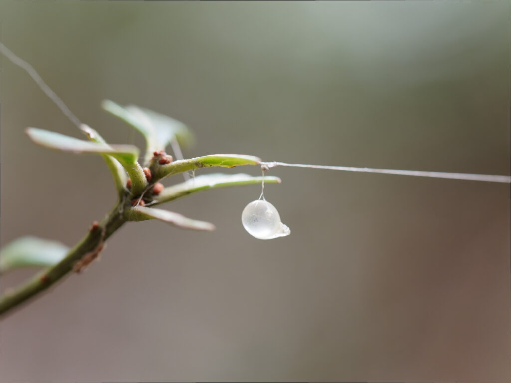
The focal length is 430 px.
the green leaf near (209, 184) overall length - 1.1 cm
